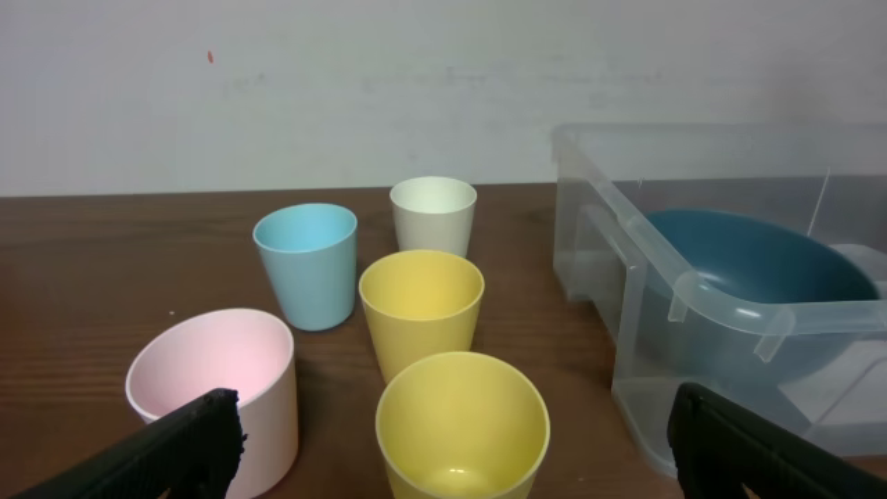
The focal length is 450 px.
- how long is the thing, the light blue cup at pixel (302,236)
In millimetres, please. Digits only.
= 99
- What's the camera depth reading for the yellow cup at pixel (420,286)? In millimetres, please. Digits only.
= 318
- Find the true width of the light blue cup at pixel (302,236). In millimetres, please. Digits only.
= 66
